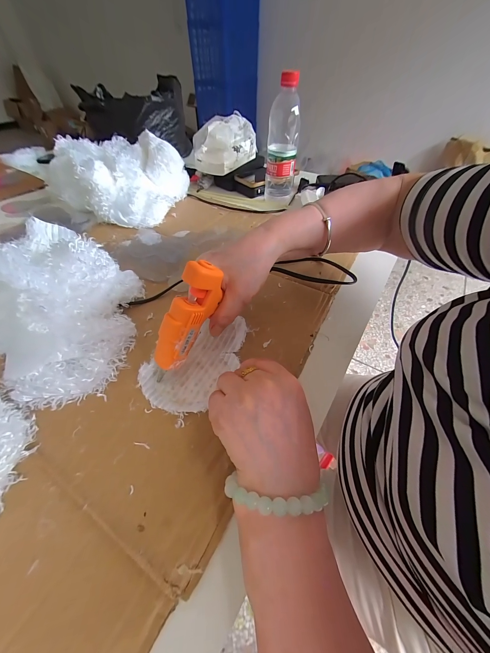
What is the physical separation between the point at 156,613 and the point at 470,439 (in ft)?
0.795

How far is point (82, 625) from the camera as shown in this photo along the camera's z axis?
0.147 meters

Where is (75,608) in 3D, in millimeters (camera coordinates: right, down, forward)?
(-110, 182, 151)

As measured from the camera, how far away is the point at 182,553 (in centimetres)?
16.8

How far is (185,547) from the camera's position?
0.170 meters

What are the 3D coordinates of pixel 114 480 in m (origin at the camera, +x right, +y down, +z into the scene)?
(-0.109, 0.128, 0.195)

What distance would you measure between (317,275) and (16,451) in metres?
0.410

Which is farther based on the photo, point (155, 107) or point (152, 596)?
point (155, 107)

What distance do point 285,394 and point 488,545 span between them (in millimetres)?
138

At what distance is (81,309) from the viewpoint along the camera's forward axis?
10.95 inches

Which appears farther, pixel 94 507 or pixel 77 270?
pixel 77 270

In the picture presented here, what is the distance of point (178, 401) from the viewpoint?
9.34 inches

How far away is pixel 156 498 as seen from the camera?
188 millimetres

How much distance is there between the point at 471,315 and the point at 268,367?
0.184 meters

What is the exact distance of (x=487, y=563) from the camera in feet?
0.421

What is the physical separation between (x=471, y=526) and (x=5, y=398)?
389 millimetres

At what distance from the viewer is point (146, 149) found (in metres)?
0.531

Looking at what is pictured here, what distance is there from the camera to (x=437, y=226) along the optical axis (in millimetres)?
250

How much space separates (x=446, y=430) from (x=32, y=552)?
0.319 meters

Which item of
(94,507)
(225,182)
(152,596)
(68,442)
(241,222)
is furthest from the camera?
(225,182)

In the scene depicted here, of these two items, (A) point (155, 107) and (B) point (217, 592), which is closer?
(B) point (217, 592)

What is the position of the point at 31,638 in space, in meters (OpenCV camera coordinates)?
(-0.130, 0.190, 0.143)

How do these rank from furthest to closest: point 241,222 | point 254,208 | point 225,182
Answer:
point 225,182, point 254,208, point 241,222
